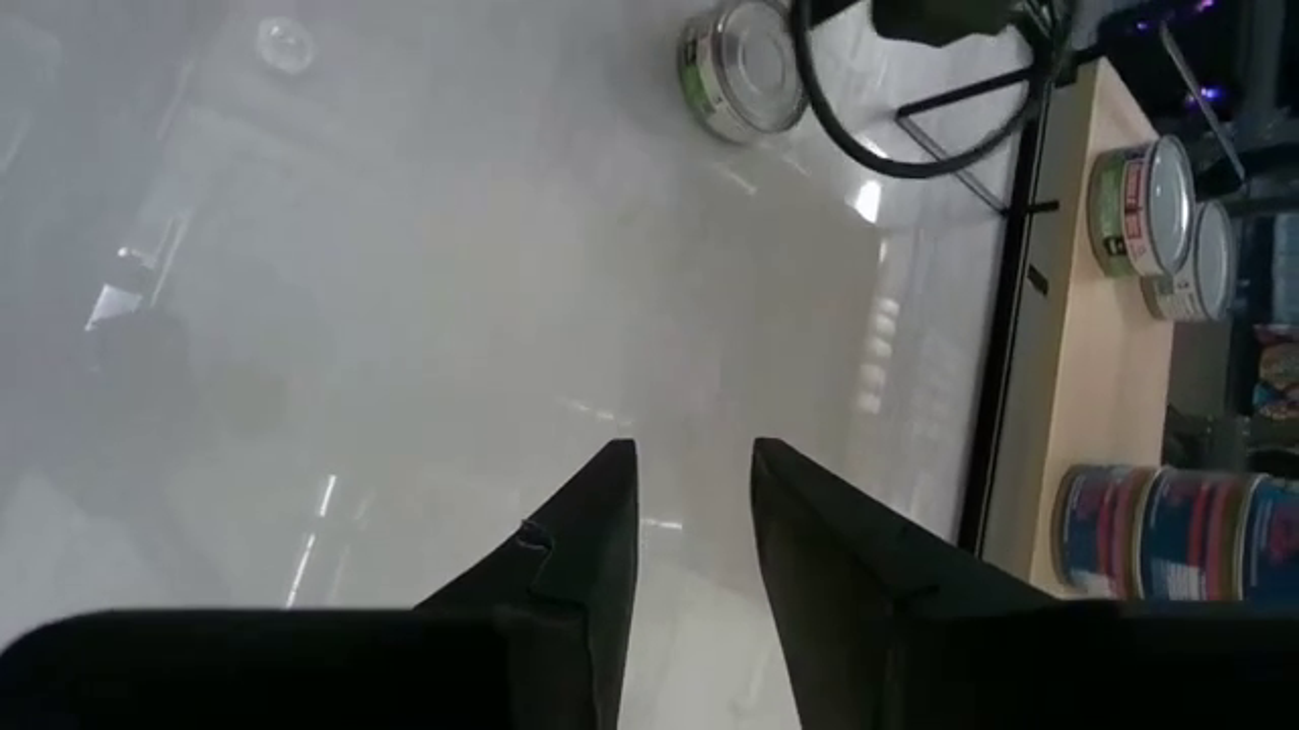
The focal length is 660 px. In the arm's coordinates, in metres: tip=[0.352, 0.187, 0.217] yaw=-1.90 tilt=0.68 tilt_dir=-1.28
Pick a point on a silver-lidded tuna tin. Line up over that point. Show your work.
Silver-lidded tuna tin: pixel (741, 84)
Where the gripper would land: (388, 408)
Offset right in the image ~ 0.194 m
Offset up in the image ~ 0.191 m
Image right, in the arm's axes = (cos(yaw), sin(yaw)) = (cos(-1.90), sin(-1.90)) = (-0.323, -0.946)
Image up, in the arm's axes = (-sin(yaw), cos(yaw)) = (0.946, -0.323)
Move = offset right * image right + offset up * image up = 0.194 * (-0.323, -0.946) + 0.191 * (0.946, -0.323) = (0.118, -0.245) m
New position = tip + move = (0.352, 0.187) + (0.118, -0.245) = (0.470, -0.058) m
Length of the move = sqrt(0.118**2 + (-0.245)**2) = 0.272 m
Lined up already (within 0.02 m)? 0.272 >= 0.02, so no
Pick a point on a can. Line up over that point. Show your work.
Can: pixel (1139, 191)
Where the gripper would land: (388, 408)
Offset right in the image ~ 0.391 m
Offset up in the image ~ 0.127 m
Image right, in the arm's axes = (cos(yaw), sin(yaw)) = (cos(-1.90), sin(-1.90)) = (-0.323, -0.946)
Image up, in the arm's axes = (-sin(yaw), cos(yaw)) = (0.946, -0.323)
Move = offset right * image right + offset up * image up = 0.391 * (-0.323, -0.946) + 0.127 * (0.946, -0.323) = (-0.006, -0.411) m
New position = tip + move = (0.352, 0.187) + (-0.006, -0.411) = (0.346, -0.224) m
Length of the move = sqrt((-0.006)**2 + (-0.411)**2) = 0.411 m
Lined up already (within 0.02 m)? 0.411 >= 0.02, so no
